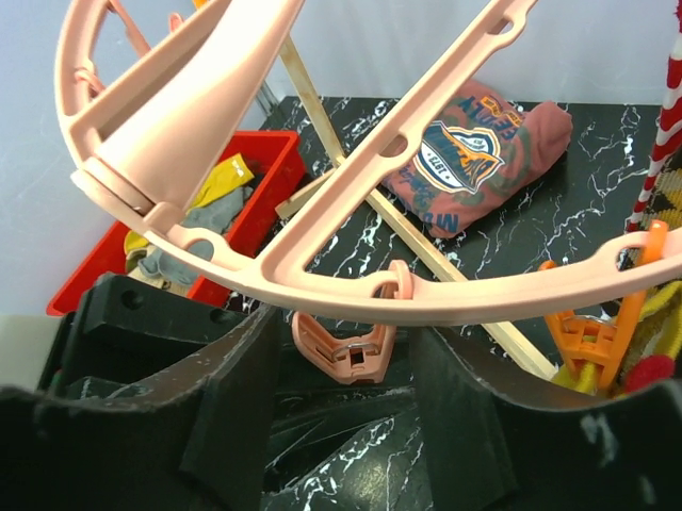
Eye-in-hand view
- distance camera to pixel (x=624, y=246) (inches): 4.4
- pixel (x=436, y=449) z-depth (inches): 3.8
- pixel (x=659, y=79) z distance from camera (inches): 21.4
- distance camera to pixel (x=246, y=365) (inches): 3.8
